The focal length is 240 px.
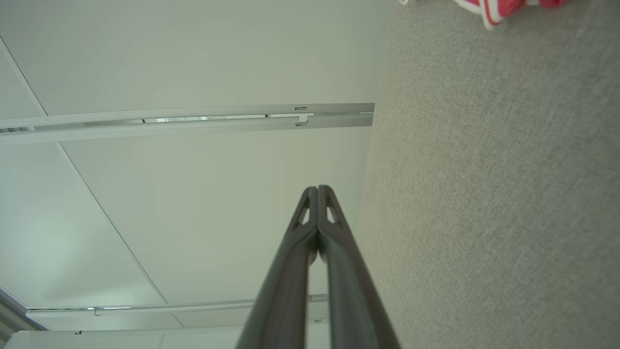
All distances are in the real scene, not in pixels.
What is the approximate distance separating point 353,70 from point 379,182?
37.0 cm

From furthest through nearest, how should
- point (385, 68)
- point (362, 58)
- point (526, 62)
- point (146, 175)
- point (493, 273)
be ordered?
1. point (146, 175)
2. point (362, 58)
3. point (385, 68)
4. point (493, 273)
5. point (526, 62)

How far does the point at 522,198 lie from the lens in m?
0.13

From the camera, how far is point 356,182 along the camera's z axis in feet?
2.55

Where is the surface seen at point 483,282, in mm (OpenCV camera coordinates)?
(125, 78, 165)

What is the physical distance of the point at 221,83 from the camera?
1.979 ft

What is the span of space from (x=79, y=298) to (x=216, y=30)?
1.40 m

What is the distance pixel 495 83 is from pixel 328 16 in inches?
19.78

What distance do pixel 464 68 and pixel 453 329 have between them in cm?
21.6

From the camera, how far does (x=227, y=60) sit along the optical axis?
1.889ft

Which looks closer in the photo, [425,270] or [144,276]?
[425,270]

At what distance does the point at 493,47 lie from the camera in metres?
0.14

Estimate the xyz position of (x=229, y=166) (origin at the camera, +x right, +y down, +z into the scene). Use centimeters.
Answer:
(-24.5, -2.4, 73.0)

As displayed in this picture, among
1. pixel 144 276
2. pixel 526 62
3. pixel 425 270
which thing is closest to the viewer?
pixel 526 62

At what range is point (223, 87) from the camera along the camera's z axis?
0.61 m

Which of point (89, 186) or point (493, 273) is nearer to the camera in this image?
point (493, 273)

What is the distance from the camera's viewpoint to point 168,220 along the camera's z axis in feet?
2.74

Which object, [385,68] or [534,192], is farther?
[385,68]

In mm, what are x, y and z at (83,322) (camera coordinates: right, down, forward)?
(-1209, 795, 1196)

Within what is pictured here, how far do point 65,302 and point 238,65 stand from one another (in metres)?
1.46

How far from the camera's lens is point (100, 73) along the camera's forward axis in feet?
1.89

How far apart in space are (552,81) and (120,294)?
151.1cm

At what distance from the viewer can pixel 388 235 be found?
32.9 cm
